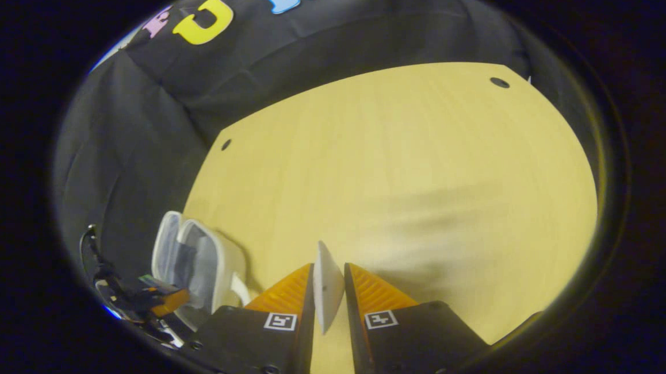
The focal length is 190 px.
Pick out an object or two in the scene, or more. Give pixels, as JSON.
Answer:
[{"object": "suitcase", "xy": [201, 262]}, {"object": "thin white packet", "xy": [326, 285]}]

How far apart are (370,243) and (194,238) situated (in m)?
0.375

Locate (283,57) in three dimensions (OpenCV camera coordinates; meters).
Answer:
(-0.157, -0.513, 0.494)

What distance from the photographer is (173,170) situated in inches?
29.54

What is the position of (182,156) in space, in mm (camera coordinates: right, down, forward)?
(-820, -212, 789)

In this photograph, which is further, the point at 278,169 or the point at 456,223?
the point at 278,169

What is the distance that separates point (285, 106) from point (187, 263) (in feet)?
1.746

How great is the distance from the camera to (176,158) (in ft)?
2.500

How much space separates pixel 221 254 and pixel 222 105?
0.797 meters

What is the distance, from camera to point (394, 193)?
0.228 metres

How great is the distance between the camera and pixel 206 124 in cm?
82.4

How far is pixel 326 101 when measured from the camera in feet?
1.319

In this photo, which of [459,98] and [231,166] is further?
[231,166]

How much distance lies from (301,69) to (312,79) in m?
0.057

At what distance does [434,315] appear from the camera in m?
0.059

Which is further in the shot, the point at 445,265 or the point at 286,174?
the point at 286,174

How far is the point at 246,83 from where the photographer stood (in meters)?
0.590

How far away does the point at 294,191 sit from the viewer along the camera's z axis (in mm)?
298
